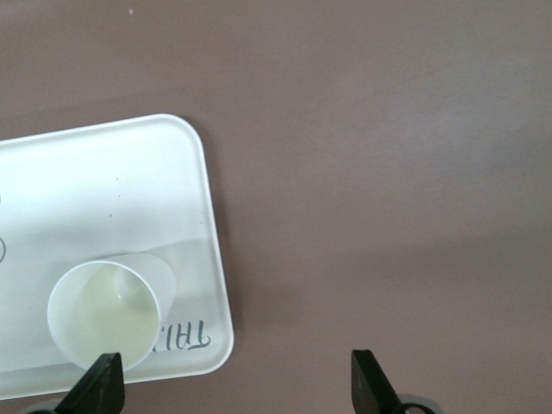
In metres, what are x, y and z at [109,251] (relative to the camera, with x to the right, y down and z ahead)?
(-0.144, 0.038, 0.329)

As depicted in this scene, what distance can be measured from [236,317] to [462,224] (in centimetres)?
20.8

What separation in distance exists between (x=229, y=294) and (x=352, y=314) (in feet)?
0.352

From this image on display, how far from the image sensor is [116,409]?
13.9 cm

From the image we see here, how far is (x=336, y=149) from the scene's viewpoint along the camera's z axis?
0.326 meters

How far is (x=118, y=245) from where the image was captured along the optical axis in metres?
0.329

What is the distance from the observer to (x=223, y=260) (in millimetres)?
332

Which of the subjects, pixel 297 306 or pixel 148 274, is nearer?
pixel 148 274

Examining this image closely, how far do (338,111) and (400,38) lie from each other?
3.02 inches

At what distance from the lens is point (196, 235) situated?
0.327 metres

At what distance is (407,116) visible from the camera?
0.324m

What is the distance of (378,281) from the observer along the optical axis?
33.4 centimetres

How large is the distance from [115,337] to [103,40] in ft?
0.798

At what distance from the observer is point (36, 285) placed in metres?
0.332

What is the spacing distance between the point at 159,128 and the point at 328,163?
143mm

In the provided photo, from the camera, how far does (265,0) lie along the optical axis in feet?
1.042

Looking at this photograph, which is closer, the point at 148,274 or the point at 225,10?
the point at 148,274

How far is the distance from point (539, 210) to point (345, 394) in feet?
0.751

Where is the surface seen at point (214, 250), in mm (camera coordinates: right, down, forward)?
(-52, 37, 328)

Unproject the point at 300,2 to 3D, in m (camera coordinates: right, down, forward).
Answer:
(0.019, -0.166, 0.318)

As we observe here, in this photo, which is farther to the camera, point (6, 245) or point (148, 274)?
point (6, 245)
